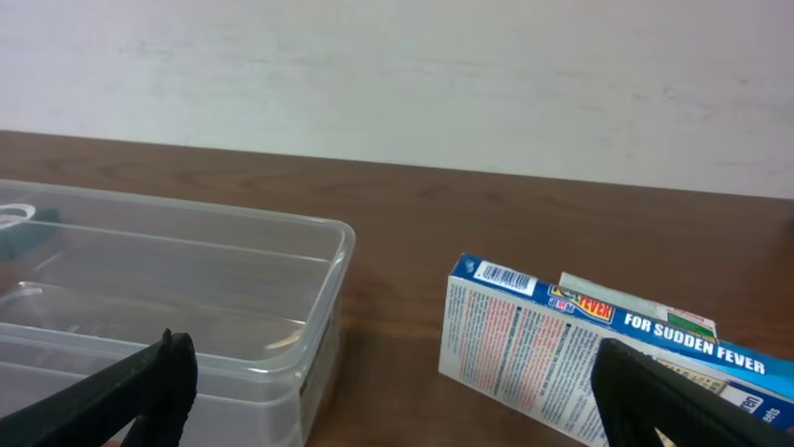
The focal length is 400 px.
Q: is the gripper right of the blue-and-white carton at (560, 348)
1) Yes
2) No
A: 2)
Q: Along the gripper's forward direction, how far do the fingertips have left to the blue-and-white carton at (560, 348)?
1) 18.0 cm
2) 10.3 cm
3) 31.4 cm
4) 55.0 cm
A: 2)
